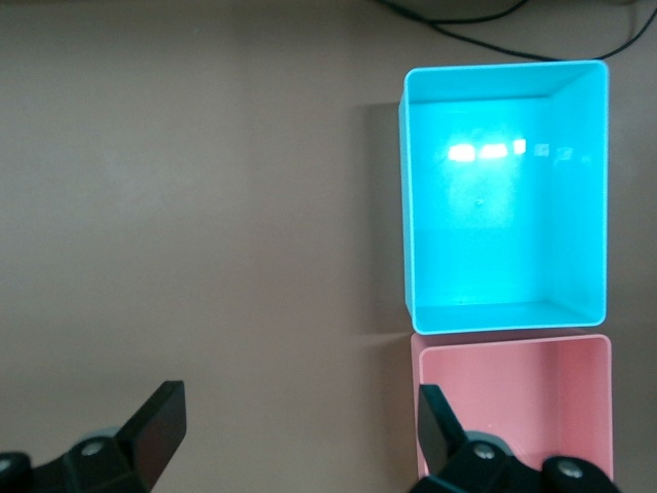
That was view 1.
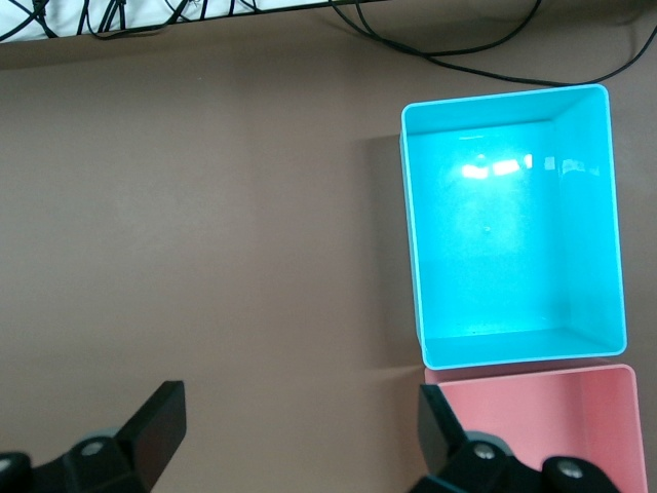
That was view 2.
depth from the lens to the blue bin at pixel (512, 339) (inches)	21.4
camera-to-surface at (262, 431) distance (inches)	23.3
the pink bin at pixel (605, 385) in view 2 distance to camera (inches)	20.1
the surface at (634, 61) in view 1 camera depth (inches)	22.2
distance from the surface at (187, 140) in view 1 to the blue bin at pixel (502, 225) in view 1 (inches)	18.8
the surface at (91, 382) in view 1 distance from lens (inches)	23.6
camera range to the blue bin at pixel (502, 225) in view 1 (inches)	22.9
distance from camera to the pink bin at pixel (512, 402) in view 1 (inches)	23.4
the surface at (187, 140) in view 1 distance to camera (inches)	22.6
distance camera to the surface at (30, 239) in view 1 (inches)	23.0
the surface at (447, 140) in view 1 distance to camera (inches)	22.6
